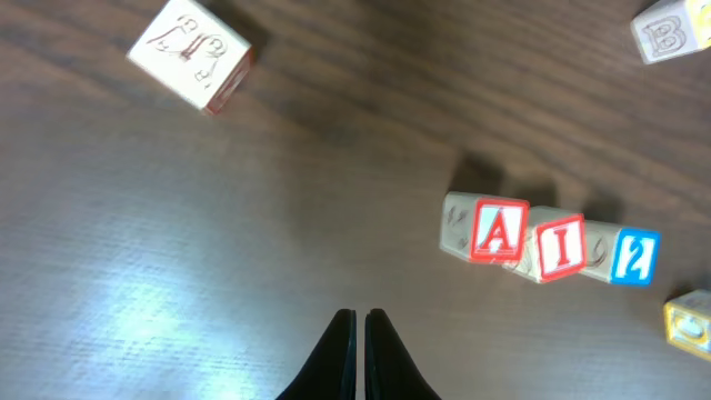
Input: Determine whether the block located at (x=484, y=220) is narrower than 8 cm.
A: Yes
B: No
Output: A
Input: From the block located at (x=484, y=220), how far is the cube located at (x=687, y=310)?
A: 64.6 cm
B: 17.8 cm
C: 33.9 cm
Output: B
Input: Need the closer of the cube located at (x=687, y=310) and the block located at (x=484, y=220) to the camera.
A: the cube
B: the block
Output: B
